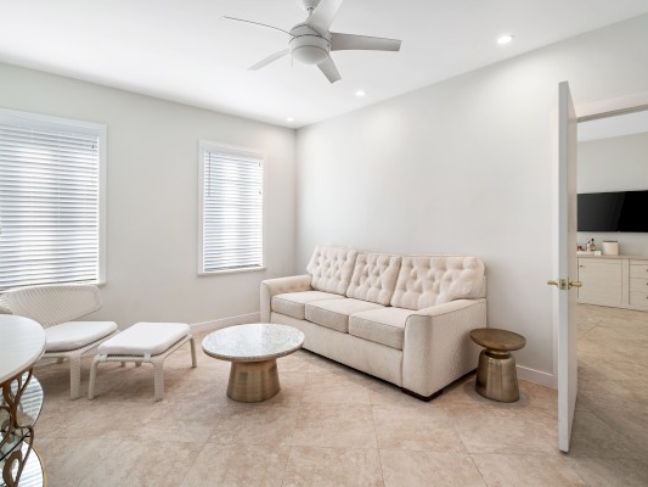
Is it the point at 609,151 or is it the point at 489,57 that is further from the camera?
the point at 609,151

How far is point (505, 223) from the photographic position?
3.00m

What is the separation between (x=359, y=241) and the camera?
14.1 ft

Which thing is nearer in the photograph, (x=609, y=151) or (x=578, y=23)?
(x=578, y=23)

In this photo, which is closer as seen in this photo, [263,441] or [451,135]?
[263,441]

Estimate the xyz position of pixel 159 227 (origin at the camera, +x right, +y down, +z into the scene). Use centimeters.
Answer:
(-190, -19, 387)

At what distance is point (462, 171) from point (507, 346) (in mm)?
1659

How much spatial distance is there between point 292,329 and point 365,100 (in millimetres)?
2745

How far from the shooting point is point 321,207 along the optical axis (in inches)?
188

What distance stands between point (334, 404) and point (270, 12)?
2.81 meters

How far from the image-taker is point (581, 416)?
7.56ft

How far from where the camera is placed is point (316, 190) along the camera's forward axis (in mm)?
4851

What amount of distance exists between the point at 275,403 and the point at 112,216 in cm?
260

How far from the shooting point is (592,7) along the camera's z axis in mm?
2277

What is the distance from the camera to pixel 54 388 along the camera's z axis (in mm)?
2675

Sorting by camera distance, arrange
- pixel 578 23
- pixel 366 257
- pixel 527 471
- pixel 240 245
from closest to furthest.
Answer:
pixel 527 471, pixel 578 23, pixel 366 257, pixel 240 245

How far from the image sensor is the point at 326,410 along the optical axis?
2381 mm

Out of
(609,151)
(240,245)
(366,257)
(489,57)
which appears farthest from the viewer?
(609,151)

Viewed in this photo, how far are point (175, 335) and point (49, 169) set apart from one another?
207 centimetres

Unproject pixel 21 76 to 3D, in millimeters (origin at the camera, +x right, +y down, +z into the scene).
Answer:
(-2758, -1522, 3037)

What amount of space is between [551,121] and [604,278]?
4.18m

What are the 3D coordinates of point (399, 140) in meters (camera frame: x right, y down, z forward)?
(0.85, -1.16, 3.81)

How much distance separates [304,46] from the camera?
6.73ft
